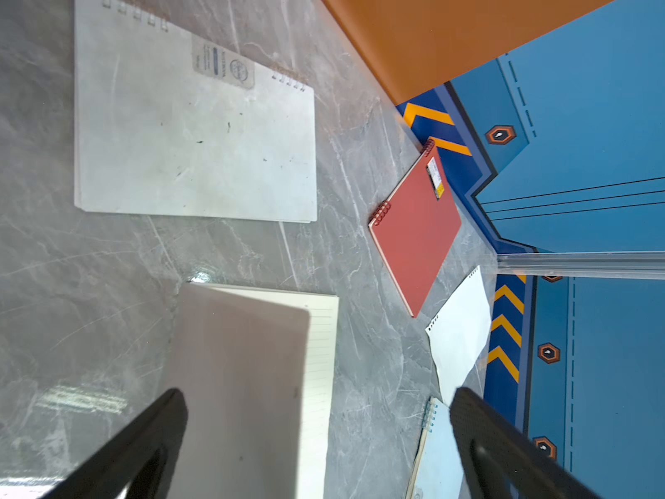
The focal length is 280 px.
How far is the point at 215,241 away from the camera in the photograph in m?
0.254

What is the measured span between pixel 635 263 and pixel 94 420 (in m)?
0.967

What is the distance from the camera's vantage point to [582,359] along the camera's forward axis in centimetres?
65.9

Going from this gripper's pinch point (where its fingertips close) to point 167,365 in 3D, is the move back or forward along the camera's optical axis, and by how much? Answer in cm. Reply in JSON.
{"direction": "forward", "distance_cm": 12.7}

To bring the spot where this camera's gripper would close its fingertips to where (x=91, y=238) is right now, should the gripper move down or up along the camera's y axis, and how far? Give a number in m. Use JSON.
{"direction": "up", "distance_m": 0.057}

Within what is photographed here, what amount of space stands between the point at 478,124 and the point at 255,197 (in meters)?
0.416

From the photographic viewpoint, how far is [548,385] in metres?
0.675

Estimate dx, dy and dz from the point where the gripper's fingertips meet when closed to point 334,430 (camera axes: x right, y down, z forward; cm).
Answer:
(0.6, 16.0, 25.2)

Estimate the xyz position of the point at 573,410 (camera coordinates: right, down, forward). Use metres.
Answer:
(0.520, 0.326, 0.632)

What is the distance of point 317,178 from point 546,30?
1.052 feet

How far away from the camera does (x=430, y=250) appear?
1.708 ft

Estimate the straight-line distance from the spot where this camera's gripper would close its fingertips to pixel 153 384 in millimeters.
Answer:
190

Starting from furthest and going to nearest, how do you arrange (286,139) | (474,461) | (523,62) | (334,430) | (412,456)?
(412,456), (523,62), (334,430), (286,139), (474,461)

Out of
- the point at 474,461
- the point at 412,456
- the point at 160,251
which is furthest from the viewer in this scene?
the point at 412,456

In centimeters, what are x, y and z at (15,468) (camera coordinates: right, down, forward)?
(-19.6, 12.7, 16.4)

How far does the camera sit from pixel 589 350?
0.658 metres

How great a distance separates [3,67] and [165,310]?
0.587ft

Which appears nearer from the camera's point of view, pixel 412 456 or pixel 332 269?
pixel 332 269

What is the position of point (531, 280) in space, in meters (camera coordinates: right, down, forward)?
(0.542, 0.079, 0.791)

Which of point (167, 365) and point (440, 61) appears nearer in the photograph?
point (167, 365)

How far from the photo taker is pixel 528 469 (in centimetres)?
6.9

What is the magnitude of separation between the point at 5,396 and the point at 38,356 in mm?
23

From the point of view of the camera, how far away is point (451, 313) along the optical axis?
577 millimetres

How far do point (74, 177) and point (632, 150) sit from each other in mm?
699

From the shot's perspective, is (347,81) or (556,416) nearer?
(347,81)

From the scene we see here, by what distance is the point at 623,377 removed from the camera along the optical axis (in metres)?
0.610

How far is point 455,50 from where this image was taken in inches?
15.39
